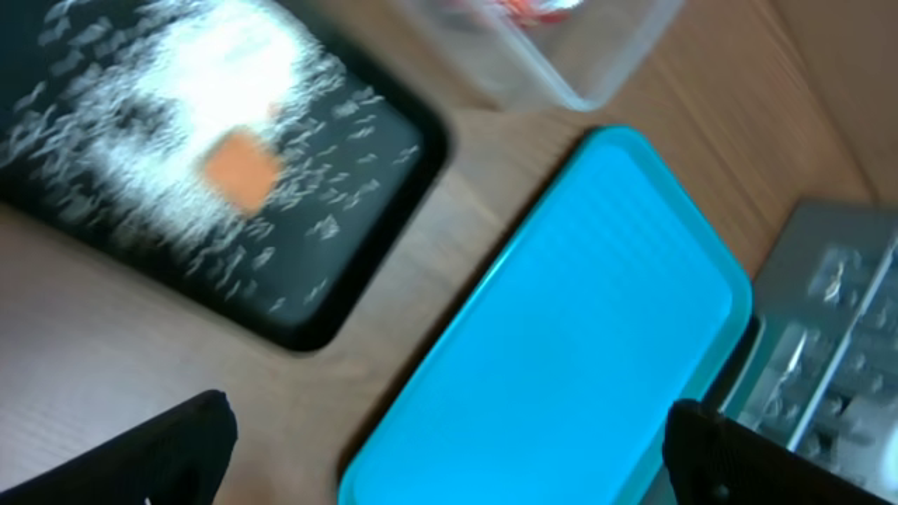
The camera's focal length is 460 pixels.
* **the black tray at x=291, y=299 depth along approach from the gripper tips (mm):** 199
